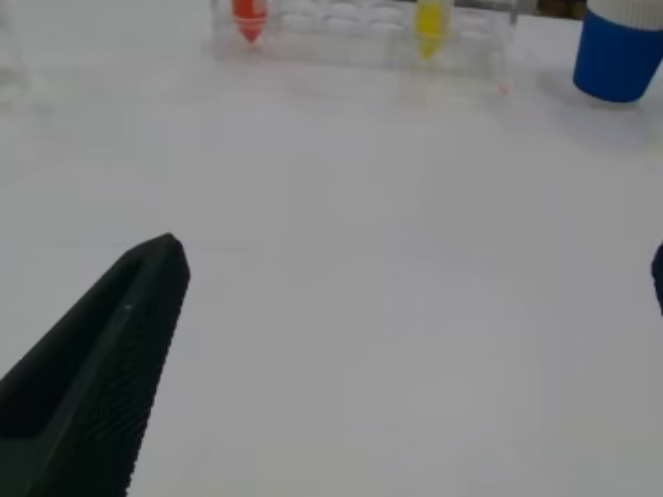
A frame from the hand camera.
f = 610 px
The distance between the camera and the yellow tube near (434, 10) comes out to 48 cm.
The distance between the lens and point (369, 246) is 35 cm.
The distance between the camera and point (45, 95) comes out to 46 cm.
